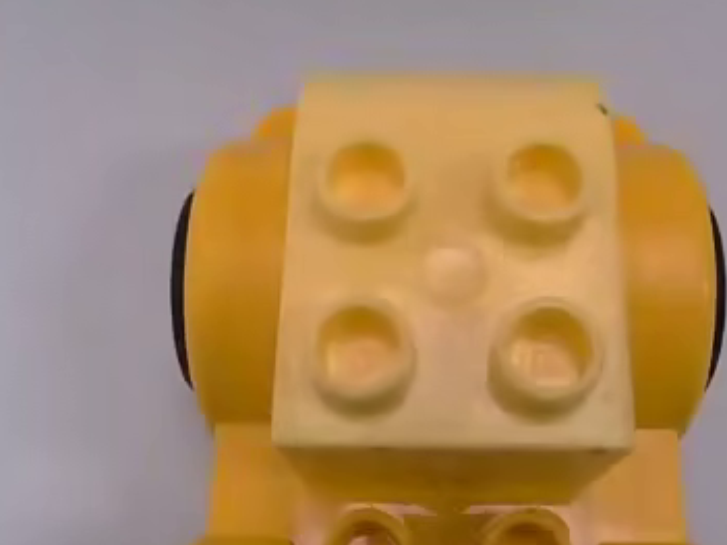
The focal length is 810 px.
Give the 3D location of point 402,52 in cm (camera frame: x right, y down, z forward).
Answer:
(0.6, -3.5, 13.1)

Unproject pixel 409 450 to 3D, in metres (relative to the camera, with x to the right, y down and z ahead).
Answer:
(0.004, 0.015, 0.069)

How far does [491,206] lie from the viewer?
7.5 cm

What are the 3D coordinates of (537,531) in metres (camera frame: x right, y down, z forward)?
(0.017, 0.026, 0.079)

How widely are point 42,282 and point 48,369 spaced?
0.013 meters

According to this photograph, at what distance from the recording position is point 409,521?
8.1 centimetres

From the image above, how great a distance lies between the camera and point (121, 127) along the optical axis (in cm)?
12.8

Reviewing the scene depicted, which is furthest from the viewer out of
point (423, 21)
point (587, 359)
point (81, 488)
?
point (423, 21)

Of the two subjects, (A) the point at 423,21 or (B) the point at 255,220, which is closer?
(B) the point at 255,220

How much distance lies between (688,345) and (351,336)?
36mm

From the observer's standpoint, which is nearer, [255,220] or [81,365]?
[255,220]

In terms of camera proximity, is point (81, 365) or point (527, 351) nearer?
point (527, 351)

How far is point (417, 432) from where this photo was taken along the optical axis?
0.225 ft

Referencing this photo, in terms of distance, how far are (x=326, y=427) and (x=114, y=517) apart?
0.162 ft

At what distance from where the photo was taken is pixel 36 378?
0.113m

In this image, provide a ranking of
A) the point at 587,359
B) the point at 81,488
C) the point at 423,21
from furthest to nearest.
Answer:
the point at 423,21
the point at 81,488
the point at 587,359

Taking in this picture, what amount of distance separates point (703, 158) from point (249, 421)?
80 mm

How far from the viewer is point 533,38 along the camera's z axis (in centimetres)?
13.2

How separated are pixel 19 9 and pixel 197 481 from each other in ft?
0.272

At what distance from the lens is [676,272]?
0.081 m

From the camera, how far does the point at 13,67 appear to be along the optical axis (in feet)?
0.434

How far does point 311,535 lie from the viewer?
83 millimetres
